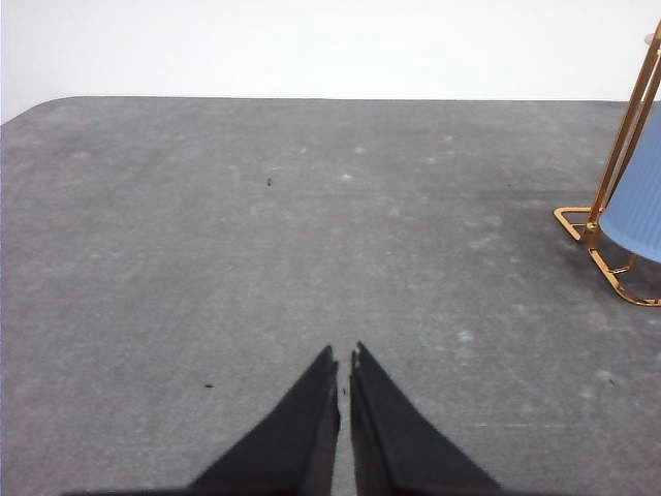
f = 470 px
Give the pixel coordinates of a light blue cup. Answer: x=635, y=202
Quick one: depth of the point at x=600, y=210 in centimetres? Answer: 37.0 cm
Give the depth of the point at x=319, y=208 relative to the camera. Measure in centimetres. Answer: 41.7 cm
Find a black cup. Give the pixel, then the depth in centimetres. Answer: not visible
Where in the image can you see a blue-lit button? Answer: not visible
